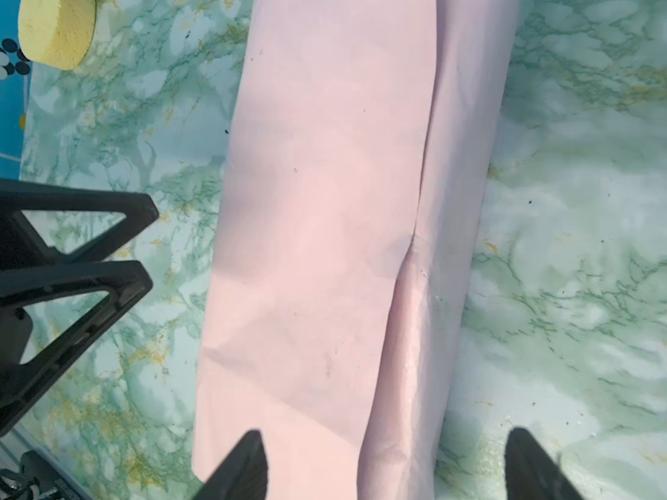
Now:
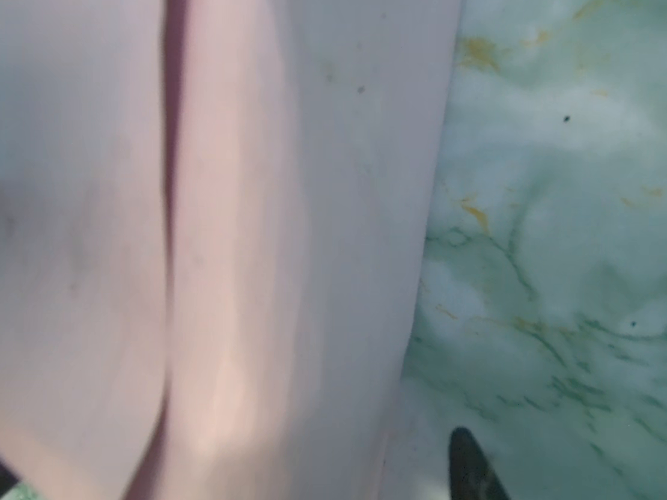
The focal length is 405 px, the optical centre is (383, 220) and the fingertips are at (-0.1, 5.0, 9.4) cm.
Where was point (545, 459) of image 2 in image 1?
[529, 357]
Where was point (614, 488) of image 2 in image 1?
[559, 365]
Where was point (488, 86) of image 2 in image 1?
[494, 186]
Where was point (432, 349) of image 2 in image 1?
[474, 312]
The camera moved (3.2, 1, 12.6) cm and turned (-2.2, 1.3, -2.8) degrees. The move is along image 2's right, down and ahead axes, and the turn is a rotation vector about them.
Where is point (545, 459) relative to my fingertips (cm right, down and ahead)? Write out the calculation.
Same point in image 1: (529, 357)
Lens distortion: small
With the camera's turn undone = (529, 357) rotated by (2.2, -1.3, 2.8) degrees = (511, 345)
Shift in y = 345 − 459 = -114 px
Pixels from centre = 345 − 220 = 125 px
Depth = (focal length × move down − pixels from centre × move ahead) ÷ shift = (405 × 1 − 125 × 12.6) ÷ (-114) = (405 − 1575) ÷ (-114) = -1170 ÷ (-114) = 10.3 cm
Right of the camera ≈ 4.1 cm
Down from the camera ≈ 5.7 cm
From the fingertips = (right, down, depth) − fingertips = (4.1, 5.7, 10.3) − (-0.1, 5.0, 9.4) = (4.2, 0.7, 0.9) cm
Between the fingers? maybe
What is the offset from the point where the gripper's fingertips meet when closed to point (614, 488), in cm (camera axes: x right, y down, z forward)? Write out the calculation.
Same point in image 1: (559, 365)
Lens distortion: small
With the camera's turn undone = (559, 365) rotated by (2.2, -1.3, 2.8) degrees = (539, 354)
Shift in y = 354 − 488 = -134 px
Pixels from centre = 354 − 220 = 134 px
Depth = (focal length × move down − pixels from centre × move ahead) ÷ shift = (405 × 1 − 134 × 12.6) ÷ (-134) = (405 − 1688.4) ÷ (-134) = -1283.4 ÷ (-134) = 9.6 cm
Right of the camera ≈ 5.4 cm
Down from the camera ≈ 6.0 cm
From the fingertips = (right, down, depth) − fingertips = (5.4, 6.0, 9.6) − (-0.1, 5.0, 9.4) = (5.5, 1.0, 0.2) cm
Between the fingers? no
